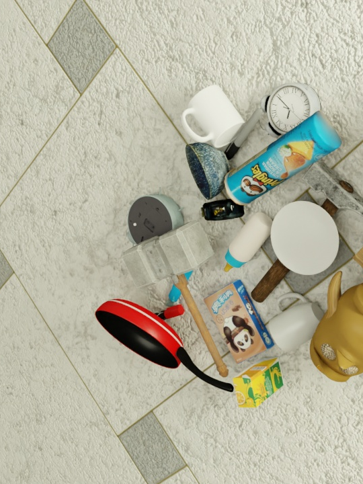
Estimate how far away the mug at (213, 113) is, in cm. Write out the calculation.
Opposite edges: (192, 97), (227, 145)
Physical size across the line of sight ≈ 11.1 cm
Size in pixels = √((227 − 192)² + (145 − 97)²) = 59 px
Focal length ≈ 620 px
Depth = focal length × physical size ÷ size in pixels = 620 × 11.1 ÷ 59 = 116.6 cm
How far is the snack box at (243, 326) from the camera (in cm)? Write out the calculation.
Opposite edges: (222, 288), (256, 355)
Physical size across the line of sight ≈ 15.1 cm
Size in pixels = √((256 − 222)² + (355 − 288)²) = 75 px
Depth = focal length × physical size ÷ size in pixels = 620 × 15.1 ÷ 75 = 124.8 cm
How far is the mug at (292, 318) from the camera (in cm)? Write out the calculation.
Opposite edges: (306, 298), (280, 349)
Physical size across the line of sight ≈ 10.8 cm
Size in pixels = √((306 − 280)² + (349 − 298)²) = 57 px
Depth = focal length × physical size ÷ size in pixels = 620 × 10.8 ÷ 57 = 117.5 cm
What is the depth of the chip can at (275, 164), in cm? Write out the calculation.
Opposite edges: (228, 196), (332, 127)
Physical size across the line of sight ≈ 22.2 cm
Size in pixels = √((332 − 228)² + (196 − 127)²) = 125 px
Depth = focal length × physical size ÷ size in pixels = 620 × 22.2 ÷ 125 = 110.1 cm
